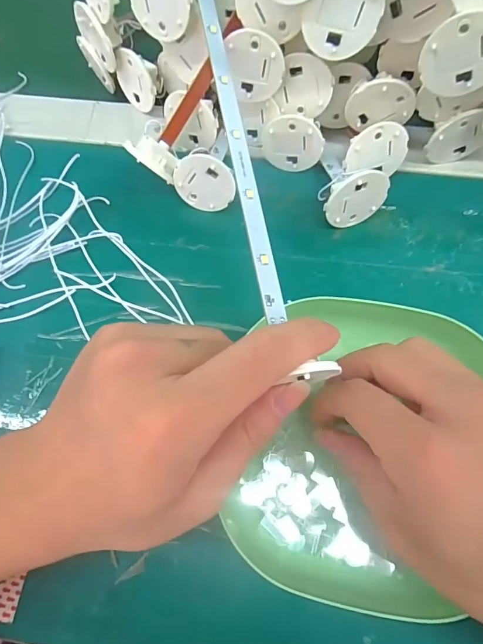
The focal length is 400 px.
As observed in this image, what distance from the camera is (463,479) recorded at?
14.1 cm

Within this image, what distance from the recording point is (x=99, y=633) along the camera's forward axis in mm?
188

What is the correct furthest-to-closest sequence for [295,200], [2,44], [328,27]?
[2,44] → [295,200] → [328,27]

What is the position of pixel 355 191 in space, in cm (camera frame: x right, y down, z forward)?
(6.5, -7.5, 24.0)

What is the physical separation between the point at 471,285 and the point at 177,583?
0.777 feet

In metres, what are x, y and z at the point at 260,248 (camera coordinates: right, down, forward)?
(0.008, -0.031, 0.176)

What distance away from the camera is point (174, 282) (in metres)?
0.25

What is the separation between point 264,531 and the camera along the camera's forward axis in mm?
197

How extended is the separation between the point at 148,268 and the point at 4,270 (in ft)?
0.30

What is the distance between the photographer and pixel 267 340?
0.437 feet

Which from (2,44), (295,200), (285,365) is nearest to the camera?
(285,365)

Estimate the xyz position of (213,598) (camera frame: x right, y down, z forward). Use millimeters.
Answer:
(-14, 140, 197)

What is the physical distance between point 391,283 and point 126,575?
0.22 m

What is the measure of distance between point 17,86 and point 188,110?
6.49 inches

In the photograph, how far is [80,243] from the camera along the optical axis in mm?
255

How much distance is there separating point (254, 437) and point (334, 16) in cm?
20.8

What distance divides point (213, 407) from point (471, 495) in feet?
0.31

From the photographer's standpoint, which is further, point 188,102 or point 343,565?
point 188,102

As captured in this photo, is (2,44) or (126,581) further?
(2,44)

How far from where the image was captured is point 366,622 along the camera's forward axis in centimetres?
19.4

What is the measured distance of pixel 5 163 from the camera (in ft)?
0.91

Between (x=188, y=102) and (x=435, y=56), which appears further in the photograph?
(x=188, y=102)

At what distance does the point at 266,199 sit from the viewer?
27.2cm
